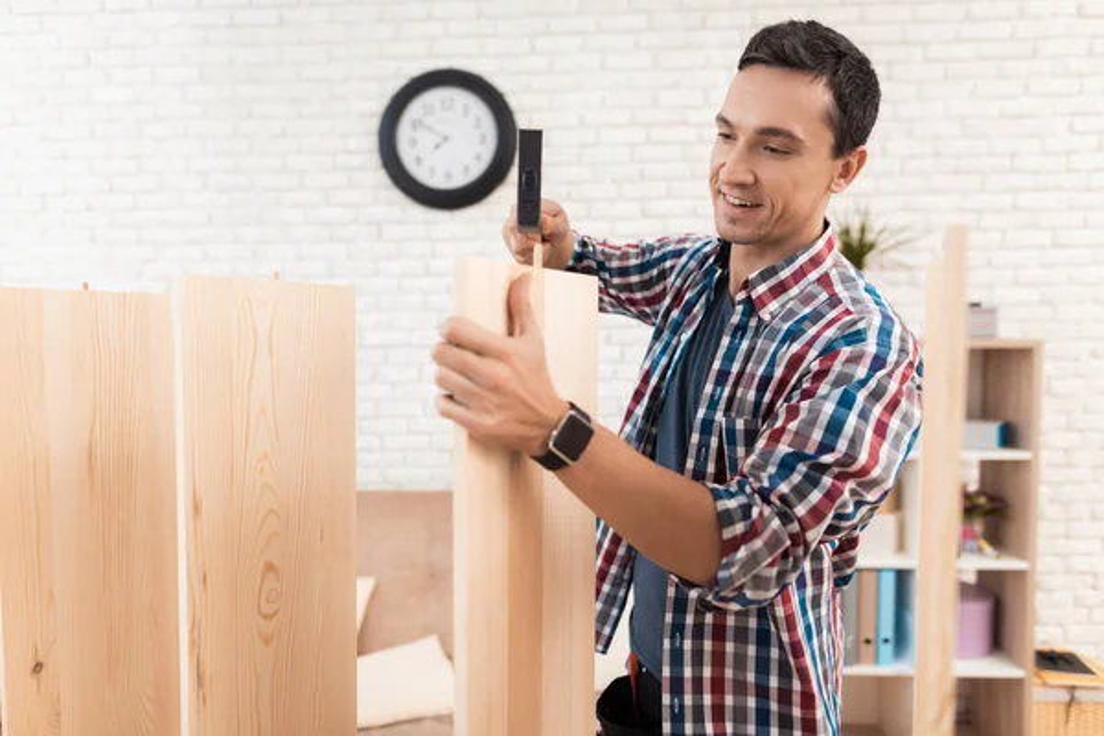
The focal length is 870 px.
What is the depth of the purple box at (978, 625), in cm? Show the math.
Edge pixels: (977, 584), (974, 657)
Actual span ≈ 25.1 cm
Span in the image = √((977 - 974)² + (657 - 584)²) = 73 px
Depth = focal length · actual span / span in the image = 870 · 25.1 / 73 = 299.1 cm
